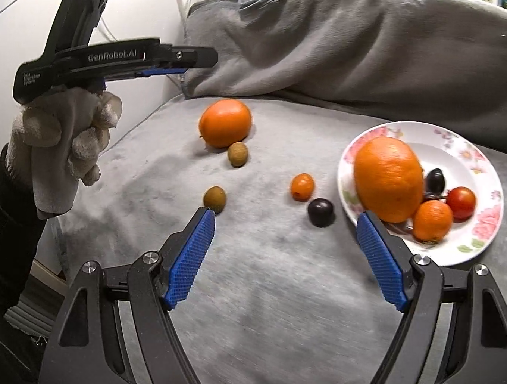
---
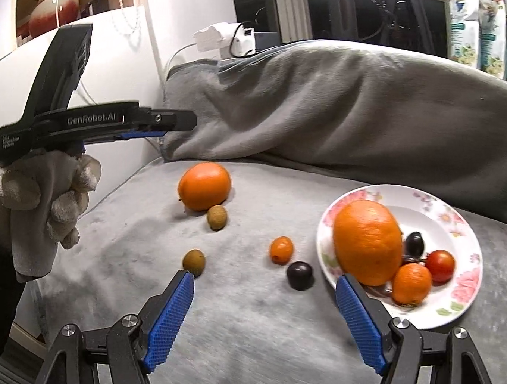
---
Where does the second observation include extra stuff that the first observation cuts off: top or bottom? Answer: top
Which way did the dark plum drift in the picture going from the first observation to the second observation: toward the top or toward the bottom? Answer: toward the bottom
